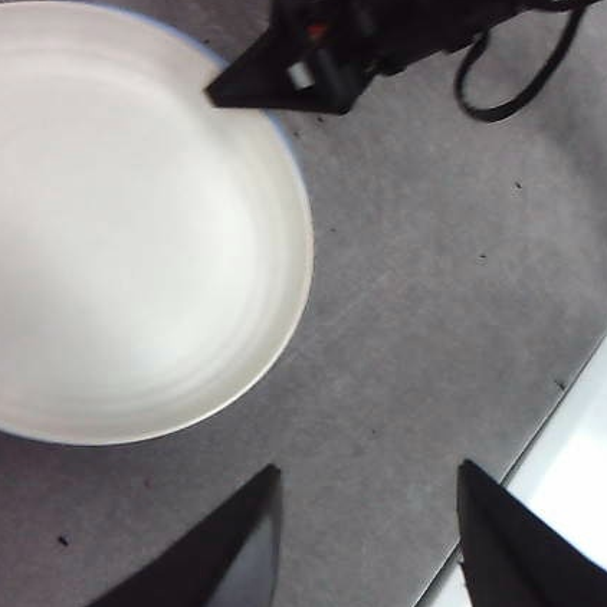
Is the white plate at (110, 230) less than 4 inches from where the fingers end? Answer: no
